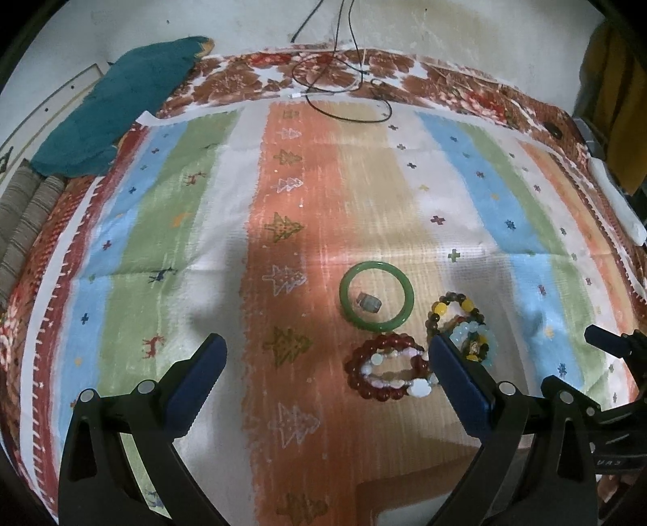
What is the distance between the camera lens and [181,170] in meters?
0.320

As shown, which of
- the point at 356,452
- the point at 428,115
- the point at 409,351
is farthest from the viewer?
the point at 428,115

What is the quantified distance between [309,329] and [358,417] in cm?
8.9

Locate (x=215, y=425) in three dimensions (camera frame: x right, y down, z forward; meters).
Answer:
(-0.093, 0.132, 0.160)

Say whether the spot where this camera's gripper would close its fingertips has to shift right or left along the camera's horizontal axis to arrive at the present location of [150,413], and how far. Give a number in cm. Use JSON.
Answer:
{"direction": "left", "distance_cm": 5.4}

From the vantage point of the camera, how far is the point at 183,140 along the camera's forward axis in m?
0.368

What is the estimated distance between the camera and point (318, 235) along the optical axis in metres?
0.268

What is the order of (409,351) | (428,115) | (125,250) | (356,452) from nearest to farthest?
(356,452), (409,351), (125,250), (428,115)

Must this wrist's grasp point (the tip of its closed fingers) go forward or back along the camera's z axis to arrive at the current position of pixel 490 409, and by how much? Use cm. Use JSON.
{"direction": "back", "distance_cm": 7.4}

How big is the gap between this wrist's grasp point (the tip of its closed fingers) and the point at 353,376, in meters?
0.088

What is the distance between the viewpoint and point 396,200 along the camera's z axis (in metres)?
0.304

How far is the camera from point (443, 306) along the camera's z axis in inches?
9.13

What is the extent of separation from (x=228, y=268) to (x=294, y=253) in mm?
71

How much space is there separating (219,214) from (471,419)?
0.301 m

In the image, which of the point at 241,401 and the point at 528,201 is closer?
the point at 241,401

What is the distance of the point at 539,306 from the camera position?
0.232 m

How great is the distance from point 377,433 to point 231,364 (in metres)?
0.138

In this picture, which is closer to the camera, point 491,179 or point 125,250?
point 125,250

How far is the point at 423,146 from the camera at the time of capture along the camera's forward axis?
0.381 meters

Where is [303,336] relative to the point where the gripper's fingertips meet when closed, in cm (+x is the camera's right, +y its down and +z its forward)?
(-2.1, 2.6, 8.1)

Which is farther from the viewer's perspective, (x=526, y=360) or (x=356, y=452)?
(x=526, y=360)

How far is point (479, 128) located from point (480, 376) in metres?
0.647

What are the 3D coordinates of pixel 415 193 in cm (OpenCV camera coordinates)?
(11.9, -9.9, 31.3)

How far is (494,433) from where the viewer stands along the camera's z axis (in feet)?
0.157

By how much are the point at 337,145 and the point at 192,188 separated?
0.226m

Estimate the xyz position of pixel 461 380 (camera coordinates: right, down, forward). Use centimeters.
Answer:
(4.9, 4.2, 7.5)

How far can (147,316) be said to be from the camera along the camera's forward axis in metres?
0.205
